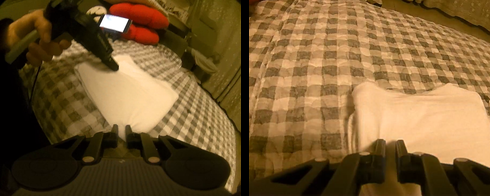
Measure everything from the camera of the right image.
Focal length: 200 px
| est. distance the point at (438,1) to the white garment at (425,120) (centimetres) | 192 |
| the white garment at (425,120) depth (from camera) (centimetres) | 19 |
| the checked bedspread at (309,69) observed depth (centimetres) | 23 |
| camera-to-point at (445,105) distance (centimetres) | 21 |
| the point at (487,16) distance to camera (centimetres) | 176 |
